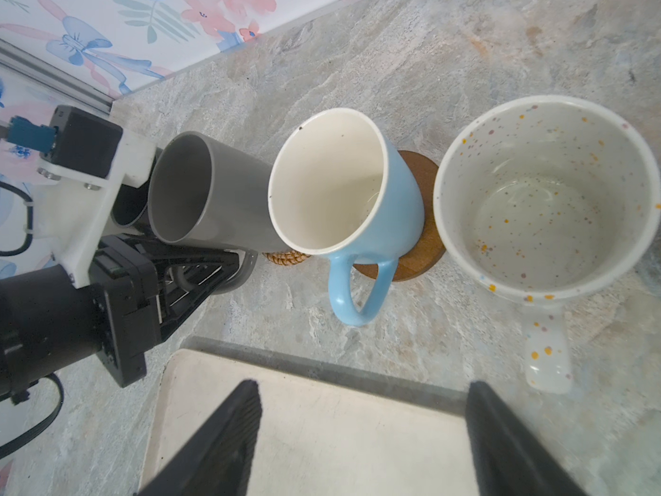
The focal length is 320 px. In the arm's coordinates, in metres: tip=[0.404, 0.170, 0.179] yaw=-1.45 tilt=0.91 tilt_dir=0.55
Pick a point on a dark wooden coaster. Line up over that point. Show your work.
Dark wooden coaster: at (425, 253)
Spot straight below the gripper: (463, 360)
Error right in the image ≈ -0.019 m
Error up in the image ≈ 0.074 m
Image right, in the arm's axes = (cos(yaw), sin(yaw)) = (cos(-1.45), sin(-1.45)) = (0.121, -0.993)
Image up, in the arm's axes = (-sin(yaw), cos(yaw)) = (0.993, 0.121)
Move = error right × image right + error up × image up = -0.019 × (0.121, -0.993) + 0.074 × (0.993, 0.121) = (0.071, 0.028) m
Goal = tip + move = (0.404, 0.170) + (0.071, 0.028) = (0.475, 0.198) m
Length of the move = √(0.071² + 0.028²) = 0.076 m
Lined up already (within 0.02 m)? 0.076 ≥ 0.02, so no
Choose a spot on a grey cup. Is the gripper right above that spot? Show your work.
Grey cup: at (208, 210)
Spot straight below the gripper: (463, 360)
Error right in the image ≈ -0.136 m
Error up in the image ≈ 0.093 m
Image right, in the arm's axes = (cos(yaw), sin(yaw)) = (cos(-1.45), sin(-1.45)) = (0.121, -0.993)
Image up, in the arm's axes = (-sin(yaw), cos(yaw)) = (0.993, 0.121)
Move = error right × image right + error up × image up = -0.136 × (0.121, -0.993) + 0.093 × (0.993, 0.121) = (0.076, 0.146) m
Goal = tip + move = (0.404, 0.170) + (0.076, 0.146) = (0.480, 0.316) m
Length of the move = √(0.076² + 0.146²) = 0.165 m
Lined up (within 0.02 m)? 0.165 ≥ 0.02, so no
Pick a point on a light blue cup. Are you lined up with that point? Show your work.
Light blue cup: at (369, 225)
Spot straight below the gripper: (463, 360)
Error right in the image ≈ -0.019 m
Error up in the image ≈ 0.067 m
Image right, in the arm's axes = (cos(yaw), sin(yaw)) = (cos(-1.45), sin(-1.45)) = (0.121, -0.993)
Image up, in the arm's axes = (-sin(yaw), cos(yaw)) = (0.993, 0.121)
Move = error right × image right + error up × image up = -0.019 × (0.121, -0.993) + 0.067 × (0.993, 0.121) = (0.064, 0.027) m
Goal = tip + move = (0.404, 0.170) + (0.064, 0.027) = (0.468, 0.197) m
Length of the move = √(0.064² + 0.027²) = 0.069 m
Lined up (within 0.02 m)? 0.069 ≥ 0.02, so no
